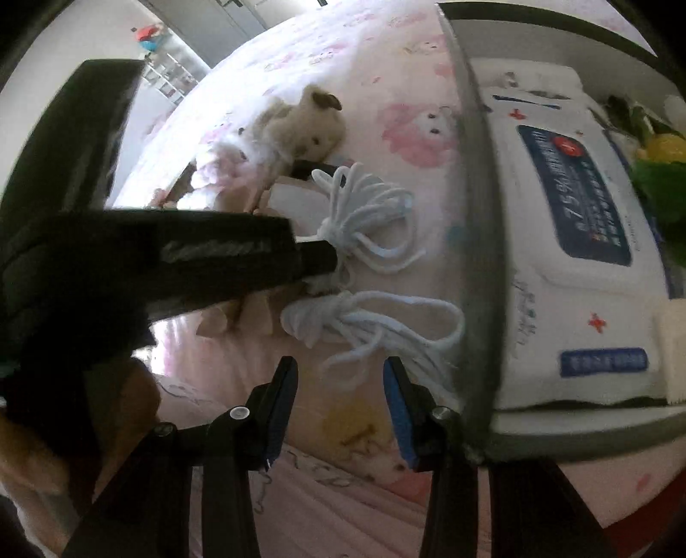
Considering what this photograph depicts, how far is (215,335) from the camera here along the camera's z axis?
0.188 m

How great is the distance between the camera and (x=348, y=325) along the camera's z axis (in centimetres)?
13.5

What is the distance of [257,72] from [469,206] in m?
0.582

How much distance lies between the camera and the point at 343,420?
0.475 ft

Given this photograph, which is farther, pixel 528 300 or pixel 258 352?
pixel 258 352

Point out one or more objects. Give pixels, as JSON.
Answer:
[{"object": "box", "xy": [480, 215]}]

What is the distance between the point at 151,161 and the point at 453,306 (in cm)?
80.1

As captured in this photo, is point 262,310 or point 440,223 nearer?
point 440,223

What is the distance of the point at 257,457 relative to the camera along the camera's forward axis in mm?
64

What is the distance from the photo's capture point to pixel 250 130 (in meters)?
0.202

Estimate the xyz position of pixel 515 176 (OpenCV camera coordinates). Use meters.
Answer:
(0.069, -0.046, 0.080)

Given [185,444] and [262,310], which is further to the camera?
[262,310]

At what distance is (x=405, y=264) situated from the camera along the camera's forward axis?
14.8cm

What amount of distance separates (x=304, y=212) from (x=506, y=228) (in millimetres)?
130

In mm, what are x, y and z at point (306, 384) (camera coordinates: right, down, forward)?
(-21, 57, 158)

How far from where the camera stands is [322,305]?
13.9 centimetres

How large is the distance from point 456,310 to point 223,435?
0.389 ft

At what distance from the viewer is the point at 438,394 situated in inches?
4.82
